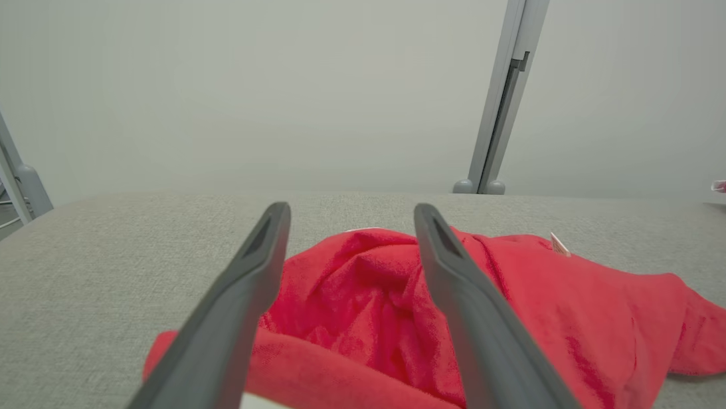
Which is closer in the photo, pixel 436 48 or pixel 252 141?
pixel 436 48

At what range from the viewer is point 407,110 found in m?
0.629

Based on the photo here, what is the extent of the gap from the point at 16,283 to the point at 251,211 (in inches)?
7.87

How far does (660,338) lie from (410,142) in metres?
0.529

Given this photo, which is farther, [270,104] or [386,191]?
[386,191]

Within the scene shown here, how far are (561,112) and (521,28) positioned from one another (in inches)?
7.29

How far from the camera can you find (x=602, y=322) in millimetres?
166

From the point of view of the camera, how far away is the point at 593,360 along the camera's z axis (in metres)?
0.152

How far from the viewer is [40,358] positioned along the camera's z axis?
0.199 m

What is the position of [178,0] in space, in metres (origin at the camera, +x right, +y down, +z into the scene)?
(-0.313, -0.345, 0.530)

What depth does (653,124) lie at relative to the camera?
2.099 feet

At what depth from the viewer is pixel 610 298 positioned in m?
0.176

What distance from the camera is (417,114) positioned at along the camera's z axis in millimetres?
633

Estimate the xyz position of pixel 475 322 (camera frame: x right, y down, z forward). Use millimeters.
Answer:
(22, 23, 65)

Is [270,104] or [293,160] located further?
[293,160]

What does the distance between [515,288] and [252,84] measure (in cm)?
58.8

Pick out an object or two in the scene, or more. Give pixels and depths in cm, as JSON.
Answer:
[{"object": "garment", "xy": [535, 307], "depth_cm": 16.4}]

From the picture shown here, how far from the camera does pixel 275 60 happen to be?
58.2 cm
